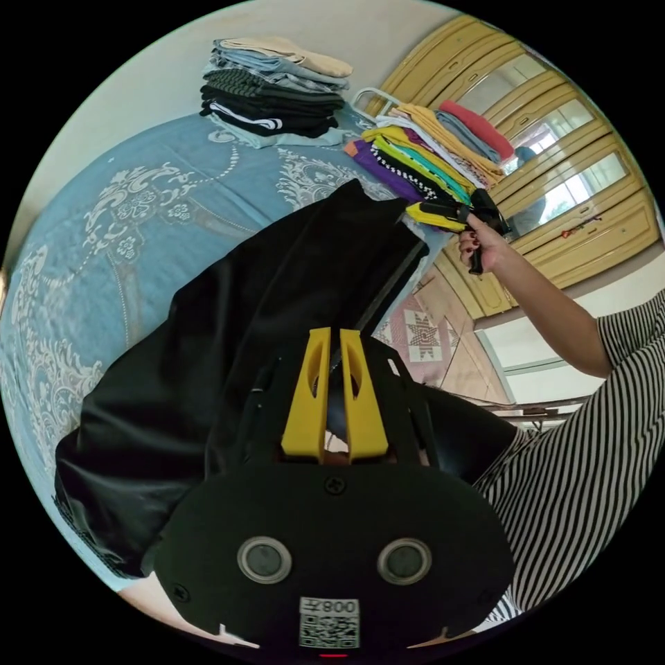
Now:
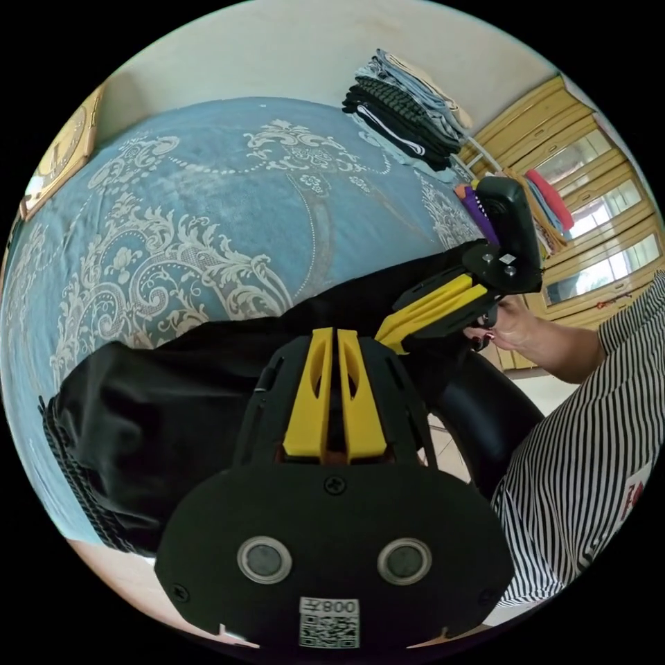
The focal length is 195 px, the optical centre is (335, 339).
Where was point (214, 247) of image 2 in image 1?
[73, 367]
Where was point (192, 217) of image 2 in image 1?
[59, 343]
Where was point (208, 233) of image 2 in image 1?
[68, 354]
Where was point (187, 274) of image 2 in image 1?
[69, 396]
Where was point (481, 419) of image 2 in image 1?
hidden
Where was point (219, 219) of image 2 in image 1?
[71, 337]
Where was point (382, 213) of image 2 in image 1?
[201, 238]
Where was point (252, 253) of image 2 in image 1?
[91, 363]
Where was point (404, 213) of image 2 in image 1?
[236, 220]
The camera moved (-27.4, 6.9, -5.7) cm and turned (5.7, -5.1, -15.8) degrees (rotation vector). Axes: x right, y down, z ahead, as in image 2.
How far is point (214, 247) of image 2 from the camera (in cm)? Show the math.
Same point in image 1: (73, 367)
Lens distortion: too large to triangulate
Estimated depth ≈ 22.8 cm
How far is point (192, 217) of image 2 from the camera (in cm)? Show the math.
Same point in image 1: (59, 343)
Lens distortion: too large to triangulate
Estimated depth ≈ 22.0 cm
